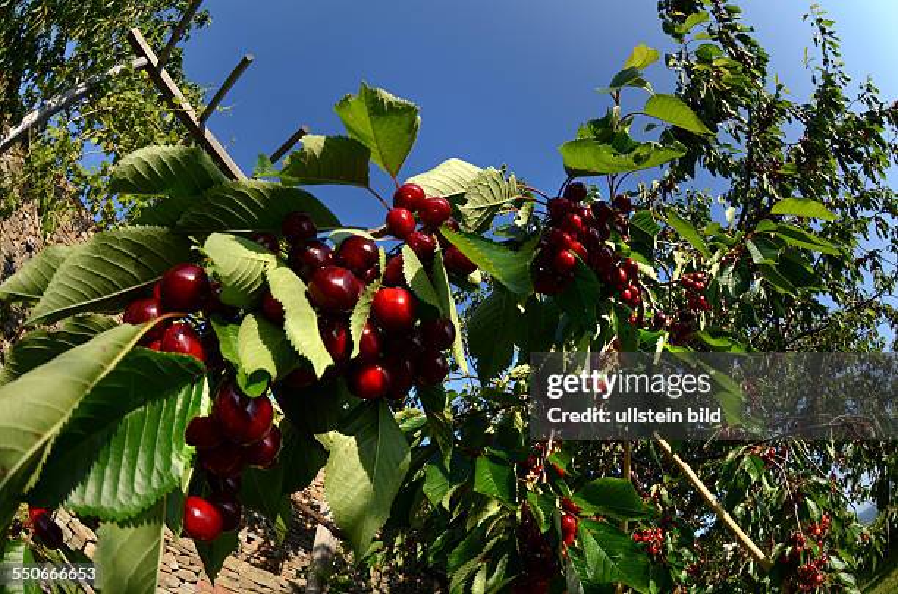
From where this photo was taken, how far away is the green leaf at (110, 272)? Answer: 406 millimetres or so.
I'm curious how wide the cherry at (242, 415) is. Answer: Maybe 23 millimetres.
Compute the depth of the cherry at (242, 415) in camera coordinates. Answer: 380 millimetres.
